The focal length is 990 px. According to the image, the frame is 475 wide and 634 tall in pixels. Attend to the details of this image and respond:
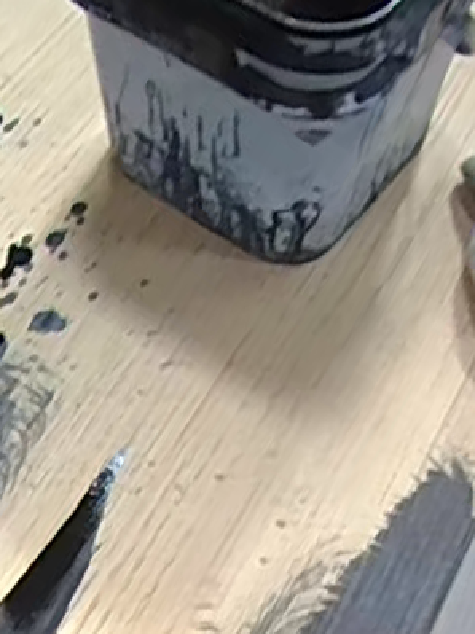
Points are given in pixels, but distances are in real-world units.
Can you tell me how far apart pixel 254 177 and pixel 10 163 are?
0.19m

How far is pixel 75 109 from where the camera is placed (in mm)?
706

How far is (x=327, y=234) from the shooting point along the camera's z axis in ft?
2.05

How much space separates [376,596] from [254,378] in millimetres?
143

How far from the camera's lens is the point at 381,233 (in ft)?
2.14

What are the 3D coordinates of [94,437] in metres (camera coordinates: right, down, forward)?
(-0.082, 0.069, 0.564)

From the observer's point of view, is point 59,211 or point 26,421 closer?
point 26,421

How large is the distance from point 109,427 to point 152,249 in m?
0.13

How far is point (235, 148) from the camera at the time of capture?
0.56 metres

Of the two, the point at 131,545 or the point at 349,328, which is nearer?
the point at 131,545

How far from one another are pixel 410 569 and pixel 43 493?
0.664ft

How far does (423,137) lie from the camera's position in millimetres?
673

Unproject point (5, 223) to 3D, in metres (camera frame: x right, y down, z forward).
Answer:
(-0.153, -0.062, 0.643)

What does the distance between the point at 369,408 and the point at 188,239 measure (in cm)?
15.5

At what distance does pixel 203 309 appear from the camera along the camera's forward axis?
2.007 feet

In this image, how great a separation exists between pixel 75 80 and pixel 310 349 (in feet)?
0.89

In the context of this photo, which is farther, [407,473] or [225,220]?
[225,220]

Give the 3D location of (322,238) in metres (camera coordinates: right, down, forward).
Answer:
(0.053, -0.049, 0.624)

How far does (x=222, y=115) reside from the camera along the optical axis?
543 mm

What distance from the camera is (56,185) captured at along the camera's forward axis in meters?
0.66

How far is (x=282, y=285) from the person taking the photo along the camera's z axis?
0.62 meters
